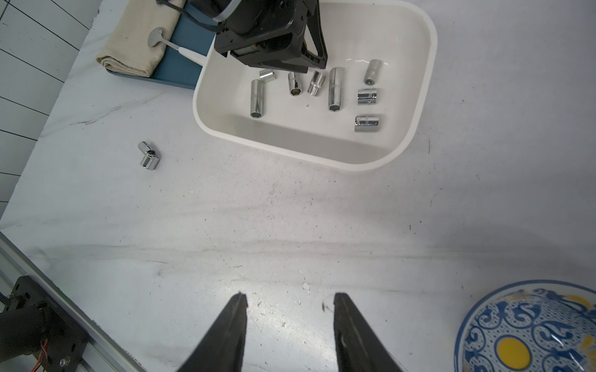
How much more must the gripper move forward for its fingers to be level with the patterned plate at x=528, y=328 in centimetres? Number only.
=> 4.6
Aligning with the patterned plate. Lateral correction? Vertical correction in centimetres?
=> right 20.0, down 9.1
